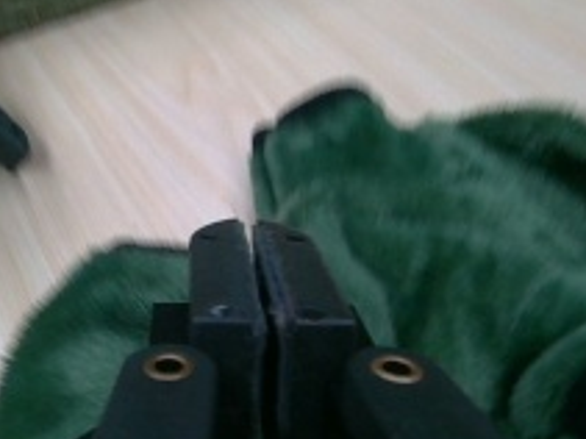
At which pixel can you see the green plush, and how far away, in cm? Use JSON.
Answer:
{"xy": [498, 237], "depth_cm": 18.2}

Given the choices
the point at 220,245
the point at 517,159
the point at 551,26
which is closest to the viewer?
the point at 220,245

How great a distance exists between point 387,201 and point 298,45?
0.442ft

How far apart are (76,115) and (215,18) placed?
97 mm

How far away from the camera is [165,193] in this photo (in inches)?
9.49

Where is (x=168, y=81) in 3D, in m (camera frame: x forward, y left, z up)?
(0.284, 0.060, 0.066)

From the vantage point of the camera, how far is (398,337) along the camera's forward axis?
0.176 meters

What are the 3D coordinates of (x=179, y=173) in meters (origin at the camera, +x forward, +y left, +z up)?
(0.249, 0.048, 0.019)

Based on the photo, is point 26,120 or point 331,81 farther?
point 331,81

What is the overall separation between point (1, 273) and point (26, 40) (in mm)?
148

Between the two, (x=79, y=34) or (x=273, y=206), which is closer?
(x=273, y=206)

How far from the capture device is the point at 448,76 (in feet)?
0.972

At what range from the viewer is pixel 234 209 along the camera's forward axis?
239 millimetres

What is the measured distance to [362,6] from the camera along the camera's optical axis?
329 millimetres

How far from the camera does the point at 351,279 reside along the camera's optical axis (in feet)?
0.596

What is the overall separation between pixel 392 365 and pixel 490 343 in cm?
10.0

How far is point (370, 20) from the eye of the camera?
0.321 m

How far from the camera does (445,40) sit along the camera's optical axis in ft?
1.029
